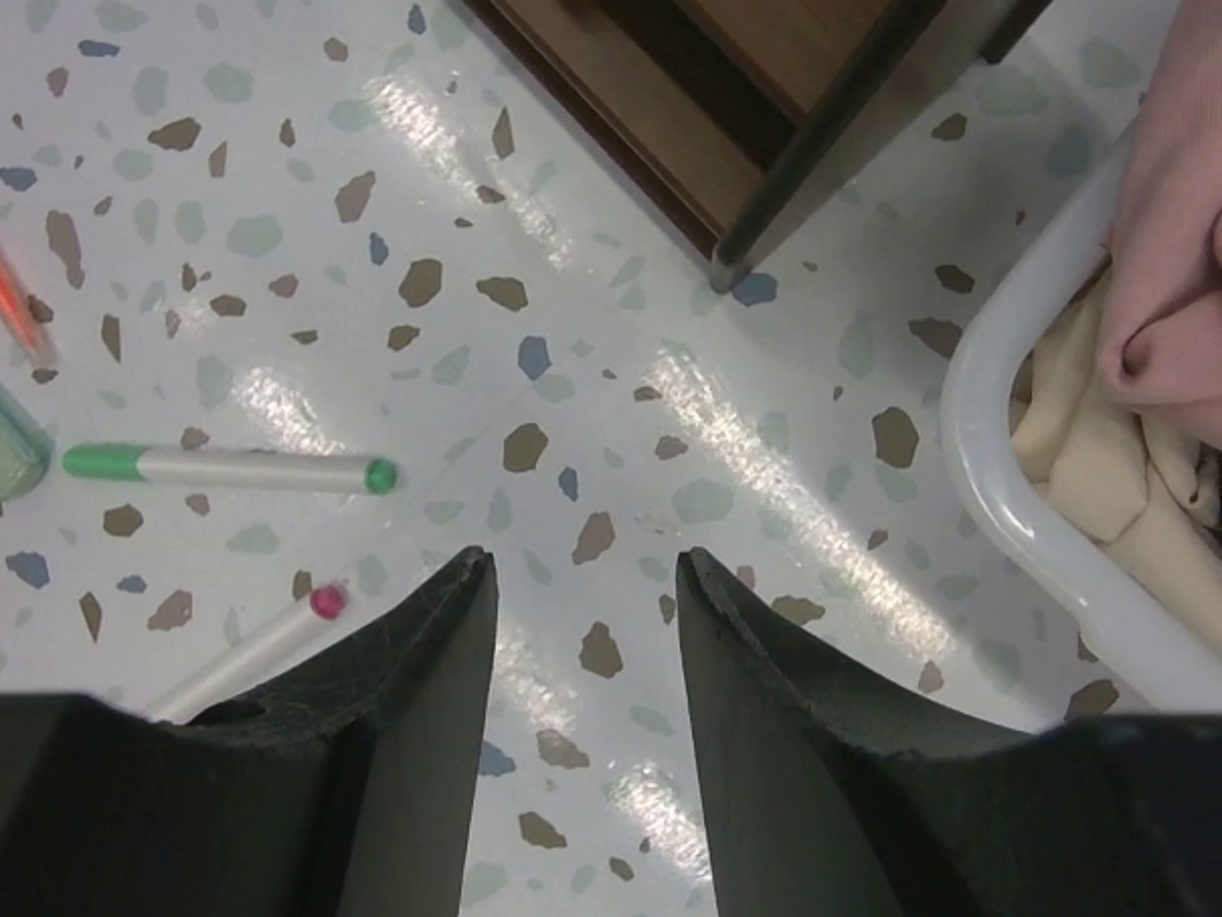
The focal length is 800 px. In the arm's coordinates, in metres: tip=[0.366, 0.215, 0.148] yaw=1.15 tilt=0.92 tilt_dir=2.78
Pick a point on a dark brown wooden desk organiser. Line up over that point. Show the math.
Dark brown wooden desk organiser: at (640, 59)
Spot straight below the gripper: (615, 533)
Offset right in the picture ≈ 0.009 m
Offset up in the picture ≈ 0.144 m
Picture right, in the arm's axes = (cos(yaw), sin(yaw)) = (cos(1.15), sin(1.15)) = (0.408, 0.913)
Picture up, in the arm's axes = (-sin(yaw), cos(yaw)) = (-0.913, 0.408)
Move = offset right * picture right + offset up * picture up = 0.009 * (0.408, 0.913) + 0.144 * (-0.913, 0.408) = (-0.128, 0.067) m
Goal = tip + move = (0.366, 0.215) + (-0.128, 0.067) = (0.238, 0.282) m
Length of the move = sqrt((-0.128)^2 + 0.067^2) = 0.144 m
Already lined up (within 0.02 m)? 0.144 >= 0.02, so no
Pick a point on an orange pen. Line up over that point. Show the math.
Orange pen: at (1, 288)
Spot straight below the gripper: (615, 533)
Offset right in the picture ≈ -0.230 m
Offset up in the picture ≈ 0.090 m
Picture right, in the arm's axes = (cos(yaw), sin(yaw)) = (cos(1.15), sin(1.15)) = (0.408, 0.913)
Picture up, in the arm's axes = (-sin(yaw), cos(yaw)) = (-0.913, 0.408)
Move = offset right * picture right + offset up * picture up = -0.230 * (0.408, 0.913) + 0.090 * (-0.913, 0.408) = (-0.176, -0.173) m
Goal = tip + move = (0.366, 0.215) + (-0.176, -0.173) = (0.190, 0.042) m
Length of the move = sqrt((-0.176)^2 + (-0.173)^2) = 0.247 m
Already lined up (within 0.02 m)? 0.247 >= 0.02, so no
